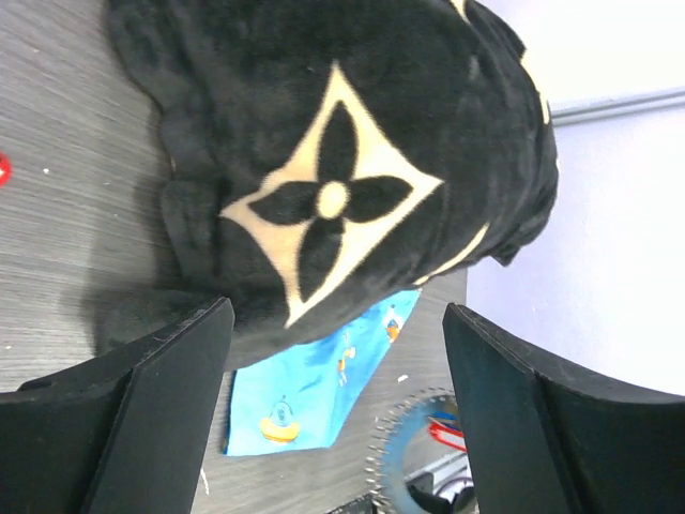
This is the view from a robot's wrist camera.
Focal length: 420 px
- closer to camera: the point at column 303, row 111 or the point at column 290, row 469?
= point at column 303, row 111
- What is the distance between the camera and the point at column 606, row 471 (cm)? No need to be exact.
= 6
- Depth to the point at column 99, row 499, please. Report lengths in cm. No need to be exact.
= 7
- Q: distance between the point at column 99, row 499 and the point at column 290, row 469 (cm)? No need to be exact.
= 41
